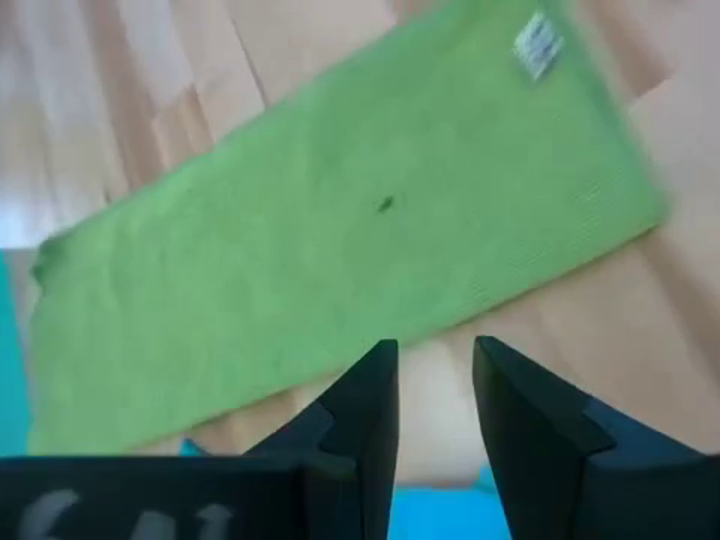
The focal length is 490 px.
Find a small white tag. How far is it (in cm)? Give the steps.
Position in the image: (539, 44)
Endpoints: (521, 61), (553, 28)
Size in the image = √((553 - 521)² + (61 - 28)²) = 46 px
Physical size ≈ 2.0 cm
Depth = focal length · physical size / size in the image = 490 · 2.0 / 46 = 21.3 cm
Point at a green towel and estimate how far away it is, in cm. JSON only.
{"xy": [435, 180], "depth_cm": 23.6}
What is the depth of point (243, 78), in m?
0.303
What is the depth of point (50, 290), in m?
0.368
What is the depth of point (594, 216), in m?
0.203
